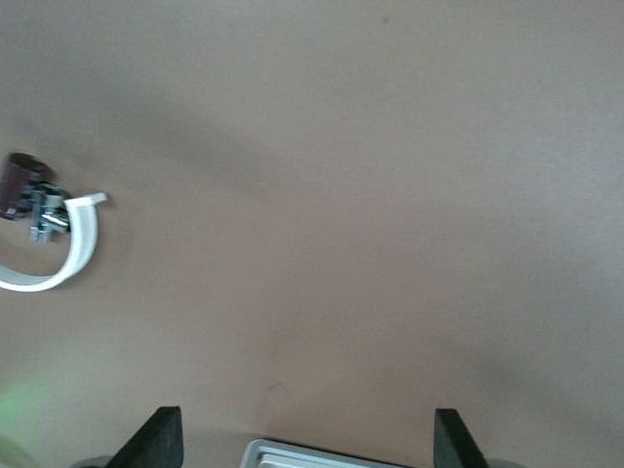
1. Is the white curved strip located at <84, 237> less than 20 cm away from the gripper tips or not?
no
